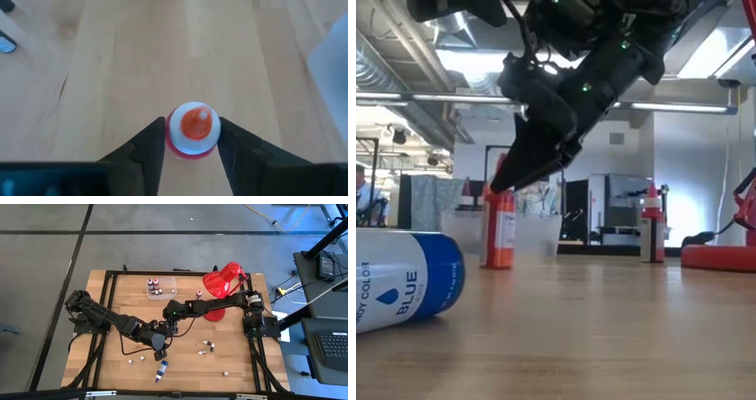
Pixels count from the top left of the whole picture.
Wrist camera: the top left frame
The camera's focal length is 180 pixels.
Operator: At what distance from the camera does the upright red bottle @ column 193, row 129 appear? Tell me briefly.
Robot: Depth: 9.2 cm.
